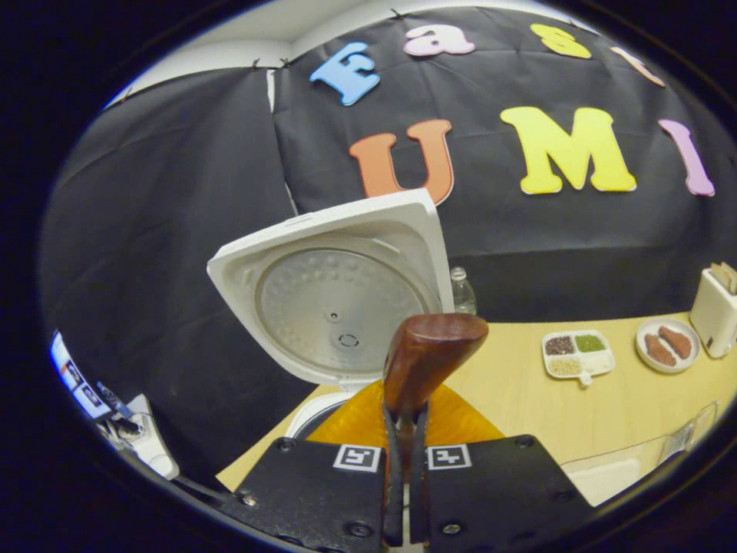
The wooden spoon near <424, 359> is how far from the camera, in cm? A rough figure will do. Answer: 8 cm.
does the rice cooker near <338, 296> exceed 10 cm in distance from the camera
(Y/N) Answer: Y
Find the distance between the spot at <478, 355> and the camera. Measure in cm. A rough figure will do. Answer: About 51 cm.
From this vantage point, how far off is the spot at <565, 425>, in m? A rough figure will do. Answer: About 0.23 m from the camera.
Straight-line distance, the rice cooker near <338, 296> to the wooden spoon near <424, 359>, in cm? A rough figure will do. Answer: About 14 cm.
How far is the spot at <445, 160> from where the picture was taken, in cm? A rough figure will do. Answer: I'd estimate 60 cm.
